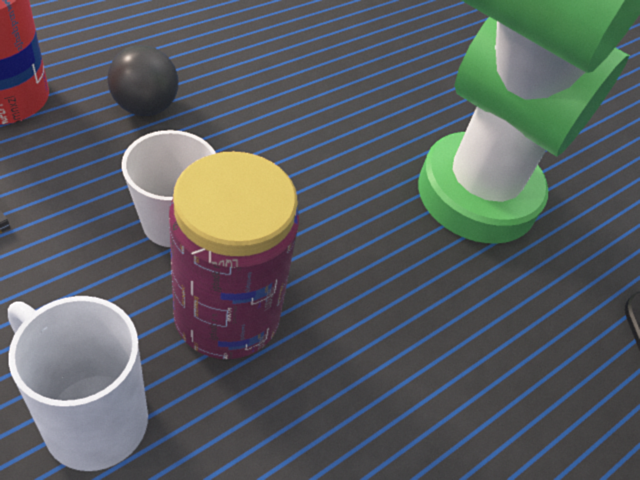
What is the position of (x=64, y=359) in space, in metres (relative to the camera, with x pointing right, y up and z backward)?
(-0.174, -0.081, -0.455)

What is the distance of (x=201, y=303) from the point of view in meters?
0.456

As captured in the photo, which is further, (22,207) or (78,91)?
(78,91)

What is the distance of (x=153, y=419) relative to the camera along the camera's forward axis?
48.3cm

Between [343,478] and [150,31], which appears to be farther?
[150,31]

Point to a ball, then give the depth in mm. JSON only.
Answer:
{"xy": [142, 80], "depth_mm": 615}

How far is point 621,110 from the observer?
2.583ft

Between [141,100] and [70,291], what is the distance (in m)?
0.196

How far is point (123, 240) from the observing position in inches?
22.54

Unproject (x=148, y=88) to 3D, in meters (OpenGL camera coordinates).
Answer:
(-0.159, 0.140, -0.619)

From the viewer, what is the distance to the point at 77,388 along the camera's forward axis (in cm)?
48.4

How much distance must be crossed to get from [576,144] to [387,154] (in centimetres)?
22.2

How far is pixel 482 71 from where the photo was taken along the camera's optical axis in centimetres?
52.5

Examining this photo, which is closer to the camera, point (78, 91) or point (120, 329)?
point (120, 329)

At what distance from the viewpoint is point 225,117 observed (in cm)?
68.1

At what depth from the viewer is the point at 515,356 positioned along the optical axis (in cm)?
56.1

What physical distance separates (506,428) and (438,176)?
0.769ft

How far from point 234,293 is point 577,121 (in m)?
0.291
